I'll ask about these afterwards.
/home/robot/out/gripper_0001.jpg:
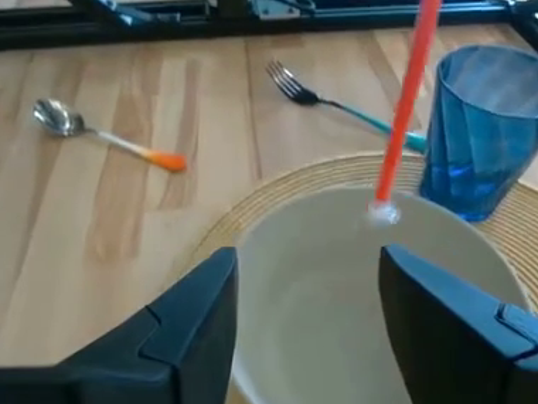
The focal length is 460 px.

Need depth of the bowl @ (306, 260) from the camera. approx. 31.9 cm
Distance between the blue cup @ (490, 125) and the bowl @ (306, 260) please approx. 14.8 cm
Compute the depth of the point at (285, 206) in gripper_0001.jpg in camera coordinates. approx. 29.3 cm
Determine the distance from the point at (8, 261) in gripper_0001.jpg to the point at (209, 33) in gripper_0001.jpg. approx. 35.6 cm
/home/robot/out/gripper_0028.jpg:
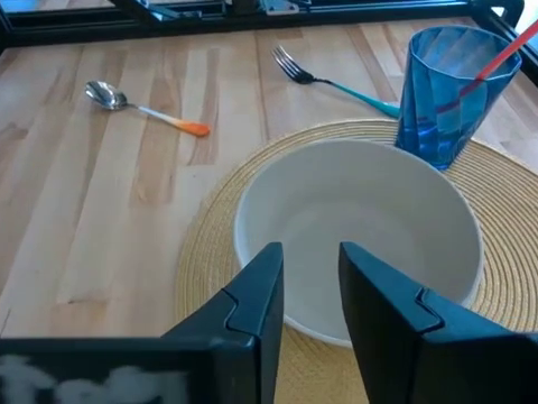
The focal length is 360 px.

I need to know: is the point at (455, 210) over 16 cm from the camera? yes
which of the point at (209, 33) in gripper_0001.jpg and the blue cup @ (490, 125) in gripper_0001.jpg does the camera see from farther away the point at (209, 33) in gripper_0001.jpg
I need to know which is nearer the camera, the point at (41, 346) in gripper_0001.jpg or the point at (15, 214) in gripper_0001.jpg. the point at (41, 346) in gripper_0001.jpg
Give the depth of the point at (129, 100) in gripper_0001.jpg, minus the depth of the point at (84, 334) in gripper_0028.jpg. 20.9 cm
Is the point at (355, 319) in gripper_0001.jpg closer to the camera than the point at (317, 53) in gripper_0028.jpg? yes
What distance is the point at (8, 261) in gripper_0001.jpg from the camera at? approx. 34.9 cm
